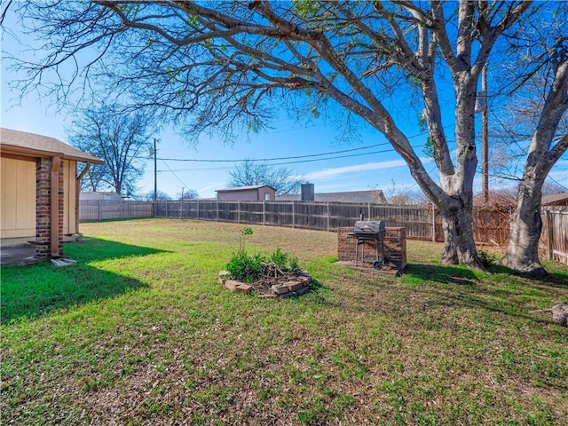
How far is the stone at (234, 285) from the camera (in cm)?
384.0
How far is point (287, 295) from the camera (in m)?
3.609
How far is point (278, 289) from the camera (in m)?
3.611
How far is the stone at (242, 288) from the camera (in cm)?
367.8
